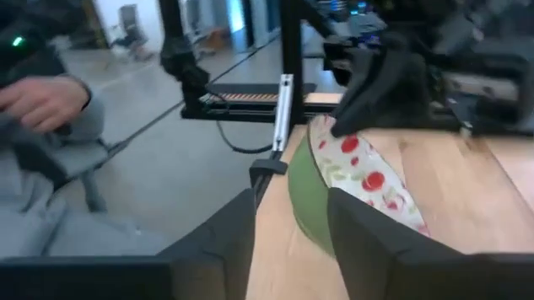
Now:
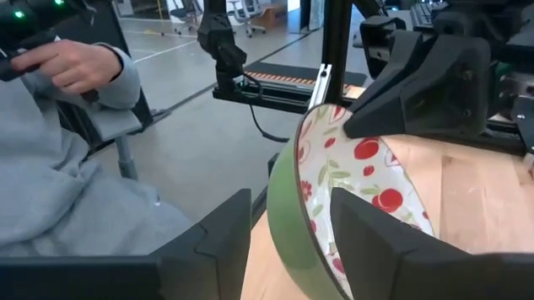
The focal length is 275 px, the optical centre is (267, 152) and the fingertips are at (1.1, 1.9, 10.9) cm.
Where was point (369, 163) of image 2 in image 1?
[354, 154]
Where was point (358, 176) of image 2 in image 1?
[347, 167]
